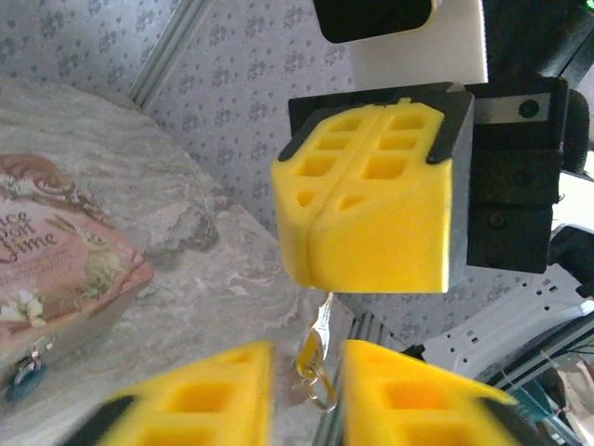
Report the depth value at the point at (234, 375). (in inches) I'd estimate 2.9 in.
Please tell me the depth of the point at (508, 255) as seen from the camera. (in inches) It's roughly 5.2 in from the lens.
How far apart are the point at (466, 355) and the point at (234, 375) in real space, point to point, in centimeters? Estimated: 43.8 cm.
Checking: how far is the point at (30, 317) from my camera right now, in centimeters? It's roughly 24.8 cm from the lens.
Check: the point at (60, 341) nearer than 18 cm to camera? no
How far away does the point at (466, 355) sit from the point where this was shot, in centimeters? Approximately 43.4 cm.
